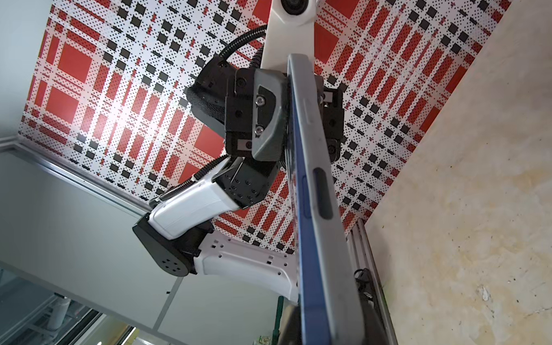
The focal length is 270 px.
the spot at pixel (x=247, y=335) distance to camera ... 1.002 meters.
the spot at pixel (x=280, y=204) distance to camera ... 0.821 meters.
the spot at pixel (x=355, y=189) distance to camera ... 0.771 meters.
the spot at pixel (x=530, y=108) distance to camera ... 0.342 meters.
